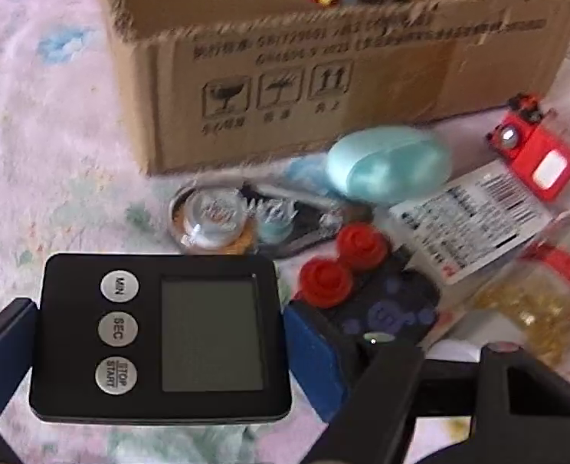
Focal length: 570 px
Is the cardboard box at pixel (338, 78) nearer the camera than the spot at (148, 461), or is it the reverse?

spot at (148, 461)

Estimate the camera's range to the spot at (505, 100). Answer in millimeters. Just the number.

308

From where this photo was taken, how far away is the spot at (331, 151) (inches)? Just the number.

10.3

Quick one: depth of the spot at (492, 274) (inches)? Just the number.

9.6

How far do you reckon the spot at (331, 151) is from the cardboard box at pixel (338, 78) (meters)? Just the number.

0.034

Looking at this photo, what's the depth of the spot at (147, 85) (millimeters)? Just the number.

208

